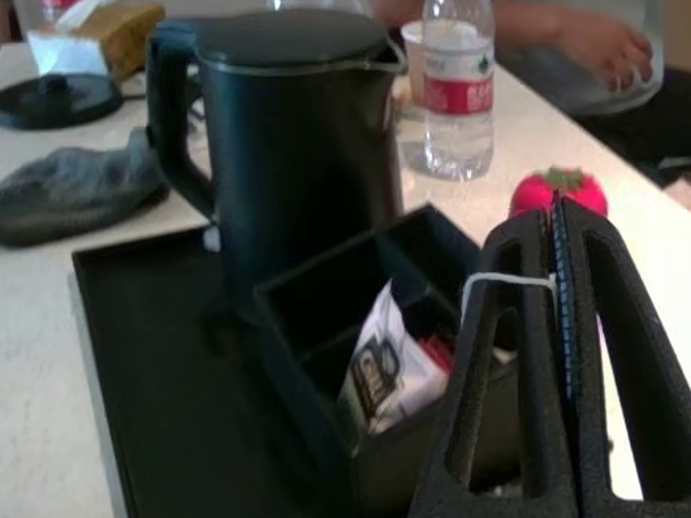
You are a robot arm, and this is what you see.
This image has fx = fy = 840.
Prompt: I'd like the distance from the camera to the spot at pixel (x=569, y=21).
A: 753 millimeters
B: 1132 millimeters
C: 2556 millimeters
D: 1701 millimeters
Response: B: 1132 millimeters

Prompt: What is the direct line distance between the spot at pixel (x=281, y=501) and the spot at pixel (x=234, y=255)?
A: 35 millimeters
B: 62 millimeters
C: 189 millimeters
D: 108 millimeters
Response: C: 189 millimeters

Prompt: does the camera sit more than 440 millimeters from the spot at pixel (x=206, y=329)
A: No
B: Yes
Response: B: Yes

